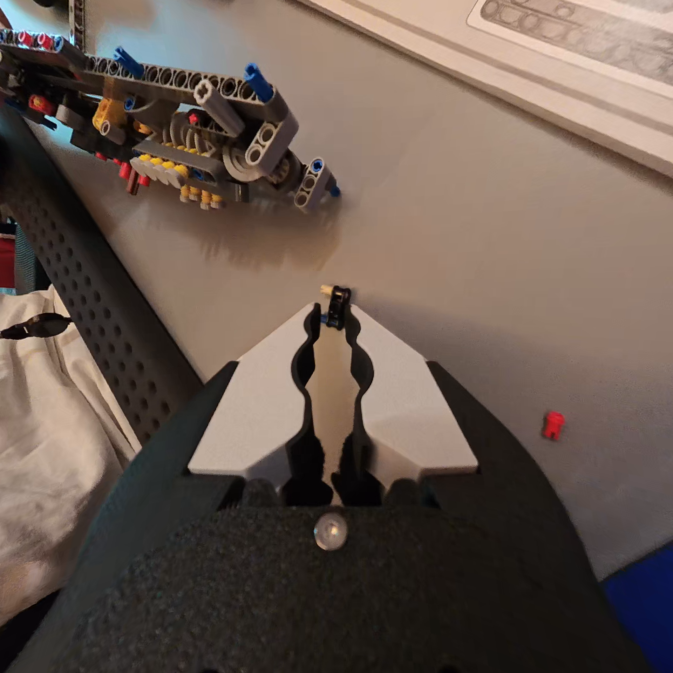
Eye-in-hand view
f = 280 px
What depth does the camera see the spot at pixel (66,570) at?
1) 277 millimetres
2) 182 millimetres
1)

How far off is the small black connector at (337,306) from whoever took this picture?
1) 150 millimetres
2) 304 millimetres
1)

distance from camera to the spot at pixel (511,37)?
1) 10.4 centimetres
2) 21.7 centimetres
1)

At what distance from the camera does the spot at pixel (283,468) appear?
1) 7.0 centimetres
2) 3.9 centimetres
1)

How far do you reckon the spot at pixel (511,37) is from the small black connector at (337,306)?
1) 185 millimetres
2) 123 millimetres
2)

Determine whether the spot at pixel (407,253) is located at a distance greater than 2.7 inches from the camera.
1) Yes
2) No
1)

